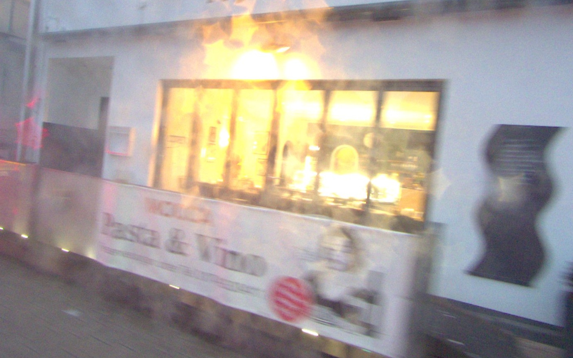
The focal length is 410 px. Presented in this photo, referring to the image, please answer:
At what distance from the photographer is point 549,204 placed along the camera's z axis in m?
4.39

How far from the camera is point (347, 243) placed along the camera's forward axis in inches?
113

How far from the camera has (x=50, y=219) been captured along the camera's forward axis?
4.53 metres

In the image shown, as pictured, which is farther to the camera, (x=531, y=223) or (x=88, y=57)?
(x=88, y=57)

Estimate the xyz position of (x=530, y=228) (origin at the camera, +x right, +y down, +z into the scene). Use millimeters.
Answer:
(2469, 489, 4443)

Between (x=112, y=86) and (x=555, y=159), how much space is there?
7810 millimetres

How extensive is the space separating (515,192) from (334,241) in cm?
259

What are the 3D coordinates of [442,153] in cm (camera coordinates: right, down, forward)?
(175, -28, 483)

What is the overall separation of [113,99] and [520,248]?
635 cm

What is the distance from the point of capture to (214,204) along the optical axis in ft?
11.0

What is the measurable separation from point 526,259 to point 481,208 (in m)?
0.63

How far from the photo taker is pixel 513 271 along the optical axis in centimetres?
449

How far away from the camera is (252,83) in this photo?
232 inches

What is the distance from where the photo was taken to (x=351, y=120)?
12236 millimetres

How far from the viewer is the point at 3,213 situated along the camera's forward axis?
4.75 m

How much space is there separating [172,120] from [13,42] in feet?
24.1

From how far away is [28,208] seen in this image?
4551 mm

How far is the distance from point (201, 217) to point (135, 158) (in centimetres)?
387

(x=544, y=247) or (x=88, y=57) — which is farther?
(x=88, y=57)

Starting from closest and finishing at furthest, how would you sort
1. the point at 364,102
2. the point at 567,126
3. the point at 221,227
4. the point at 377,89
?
the point at 221,227, the point at 567,126, the point at 377,89, the point at 364,102

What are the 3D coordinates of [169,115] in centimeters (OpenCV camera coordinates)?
(-199, -103, 681)

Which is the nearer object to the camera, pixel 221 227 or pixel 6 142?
pixel 221 227

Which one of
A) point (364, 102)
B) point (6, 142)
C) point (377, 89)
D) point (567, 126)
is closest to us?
point (567, 126)
